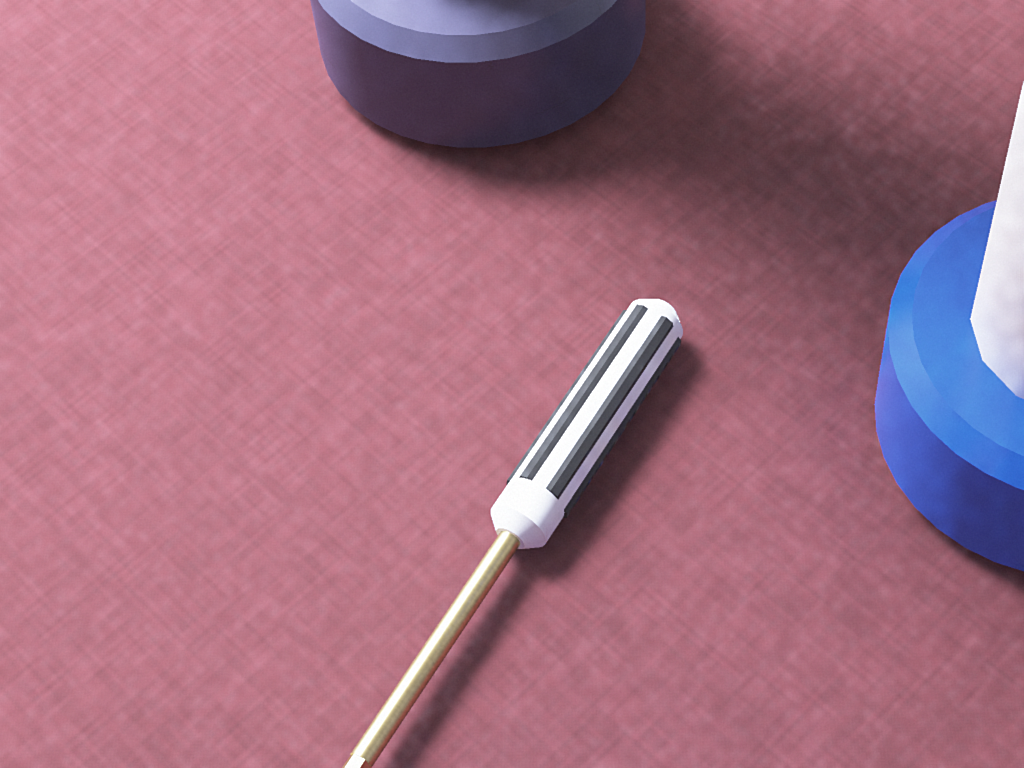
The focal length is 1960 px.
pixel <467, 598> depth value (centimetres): 37
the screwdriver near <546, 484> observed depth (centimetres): 37
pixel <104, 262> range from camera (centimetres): 43
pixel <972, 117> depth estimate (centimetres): 44
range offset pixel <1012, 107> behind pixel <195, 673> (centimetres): 7
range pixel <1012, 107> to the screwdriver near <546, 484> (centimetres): 15
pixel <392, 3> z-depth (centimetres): 42
